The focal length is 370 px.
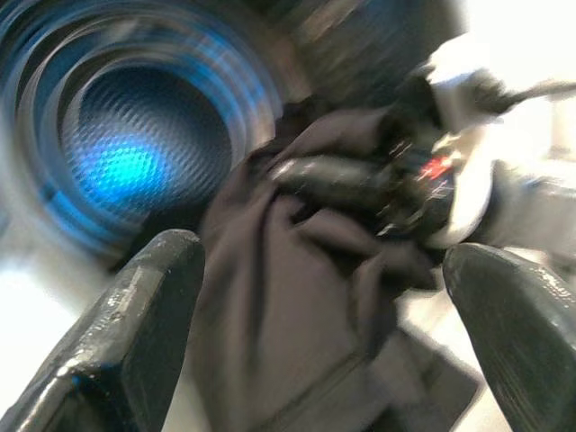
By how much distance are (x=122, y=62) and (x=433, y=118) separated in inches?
24.47

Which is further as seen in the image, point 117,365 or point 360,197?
point 360,197

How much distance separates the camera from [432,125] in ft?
0.598

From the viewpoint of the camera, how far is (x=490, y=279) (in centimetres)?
8.0

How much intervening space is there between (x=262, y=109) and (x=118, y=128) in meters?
0.272

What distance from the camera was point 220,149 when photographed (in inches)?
28.36

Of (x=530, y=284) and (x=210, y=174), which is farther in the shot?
(x=210, y=174)

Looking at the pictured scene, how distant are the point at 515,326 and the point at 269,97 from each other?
70.8 centimetres

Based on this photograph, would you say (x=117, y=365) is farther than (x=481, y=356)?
No

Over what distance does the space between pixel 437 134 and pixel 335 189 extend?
59mm

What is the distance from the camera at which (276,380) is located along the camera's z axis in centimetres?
15.4

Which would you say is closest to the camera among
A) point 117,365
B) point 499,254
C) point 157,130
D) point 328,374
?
point 117,365

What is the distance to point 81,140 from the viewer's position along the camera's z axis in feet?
2.026

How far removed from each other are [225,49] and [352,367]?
2.239 ft

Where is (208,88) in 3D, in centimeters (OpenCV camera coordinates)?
(-17.6, -26.0, 74.6)

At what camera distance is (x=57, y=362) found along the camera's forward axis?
5.4 centimetres

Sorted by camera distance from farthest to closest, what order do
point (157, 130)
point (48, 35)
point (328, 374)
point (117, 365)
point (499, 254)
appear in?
point (157, 130)
point (48, 35)
point (328, 374)
point (499, 254)
point (117, 365)

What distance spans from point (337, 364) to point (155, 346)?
0.358 feet

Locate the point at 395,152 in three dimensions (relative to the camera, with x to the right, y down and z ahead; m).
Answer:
(0.053, -0.033, 0.190)

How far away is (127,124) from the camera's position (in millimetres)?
650

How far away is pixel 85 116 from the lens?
61.7cm

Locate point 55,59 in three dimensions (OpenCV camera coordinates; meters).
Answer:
(-0.350, -0.227, 0.526)

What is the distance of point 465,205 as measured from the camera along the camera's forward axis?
0.180m
